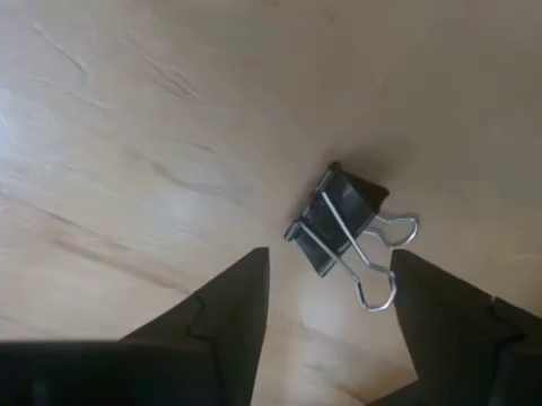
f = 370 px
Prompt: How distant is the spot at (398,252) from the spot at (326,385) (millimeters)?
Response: 138

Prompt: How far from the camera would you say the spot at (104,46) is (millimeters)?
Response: 98

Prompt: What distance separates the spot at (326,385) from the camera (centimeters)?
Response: 20.7

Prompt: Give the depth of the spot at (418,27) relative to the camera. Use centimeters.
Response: 8.1

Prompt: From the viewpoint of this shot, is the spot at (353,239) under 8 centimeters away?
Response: no

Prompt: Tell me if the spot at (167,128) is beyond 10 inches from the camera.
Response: no

